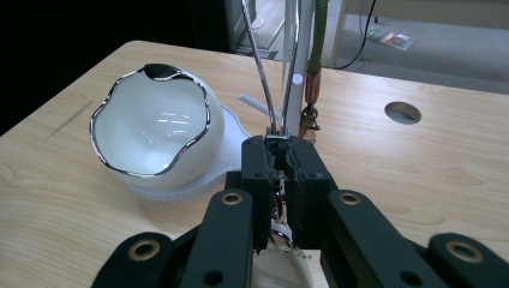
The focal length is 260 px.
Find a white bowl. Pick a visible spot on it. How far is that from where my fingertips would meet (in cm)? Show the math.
Where the fingertips would meet: at (274, 159), depth ≈ 11.2 cm
White bowl: at (157, 121), depth ≈ 31.4 cm
Ahead = object depth − fingertip depth = 31.4 − 11.2 = 20.2 cm
Right of the fingertips ≈ -12.5 cm
Down from the fingertips ≈ -3.3 cm
Straight-line distance = √(ahead² + right² + down²) = √(20.2² + (-12.5)² + (-3.3)²) = 24.0 cm
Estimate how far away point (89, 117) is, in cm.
40.1
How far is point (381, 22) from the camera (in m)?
1.912
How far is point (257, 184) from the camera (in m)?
0.078
